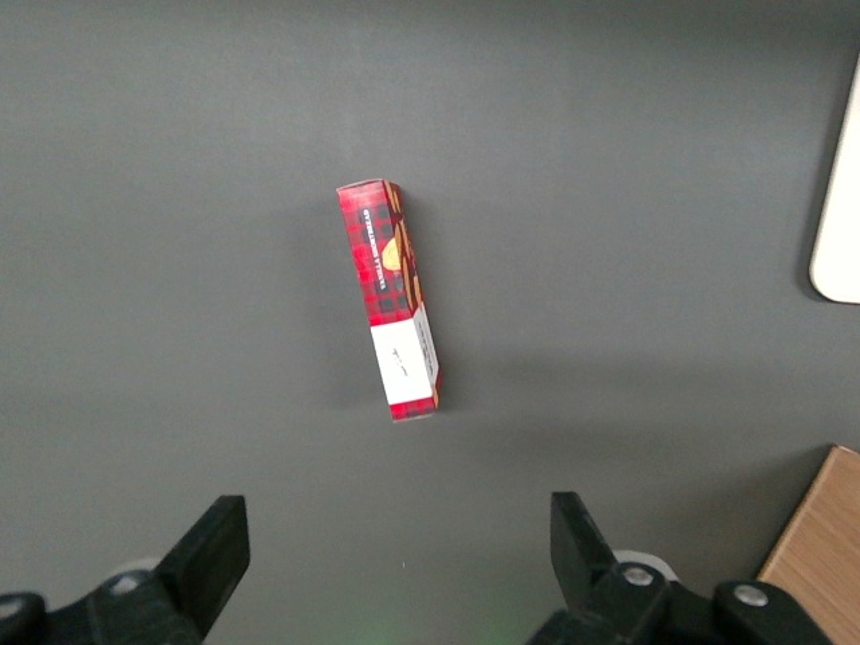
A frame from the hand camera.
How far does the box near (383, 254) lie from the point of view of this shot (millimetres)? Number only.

453

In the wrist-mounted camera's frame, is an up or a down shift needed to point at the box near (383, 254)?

up

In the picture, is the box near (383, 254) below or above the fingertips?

above

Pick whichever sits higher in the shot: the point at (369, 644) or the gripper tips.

the gripper tips

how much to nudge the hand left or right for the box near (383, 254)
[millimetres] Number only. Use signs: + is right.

-30

